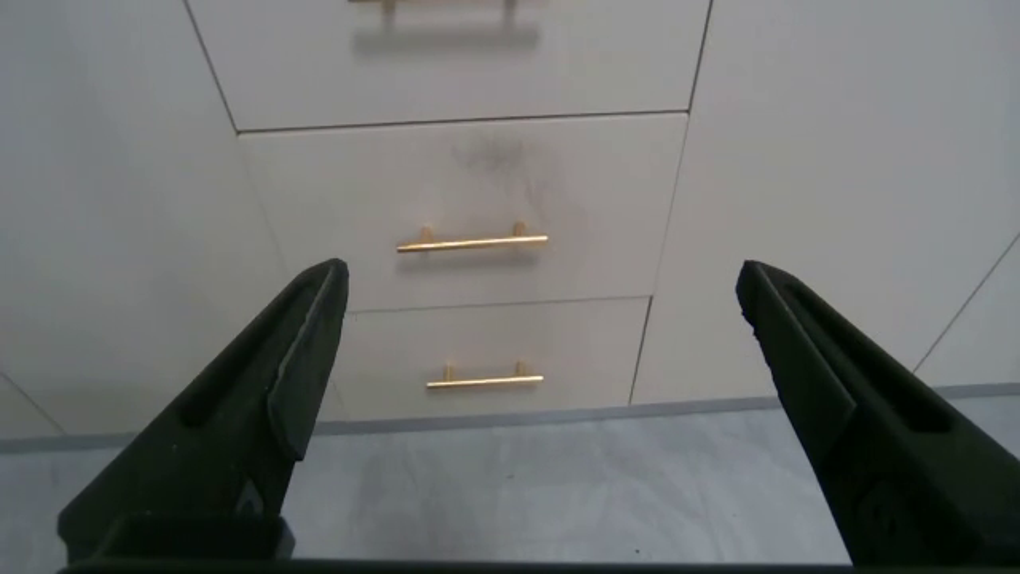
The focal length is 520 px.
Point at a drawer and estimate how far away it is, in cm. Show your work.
Location: (324, 62)
Opposite edges: (212, 65), (695, 65)
Size in the image = 695 − 212 = 483 px
True size ≈ 40.1 cm
Depth = focal length × true size ÷ size in the image = 520 × 40.1 ÷ 483 = 43.2 cm
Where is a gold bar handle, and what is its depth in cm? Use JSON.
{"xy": [521, 380], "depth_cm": 72.9}
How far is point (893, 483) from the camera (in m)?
0.07
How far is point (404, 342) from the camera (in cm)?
66.8
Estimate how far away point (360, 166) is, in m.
0.49
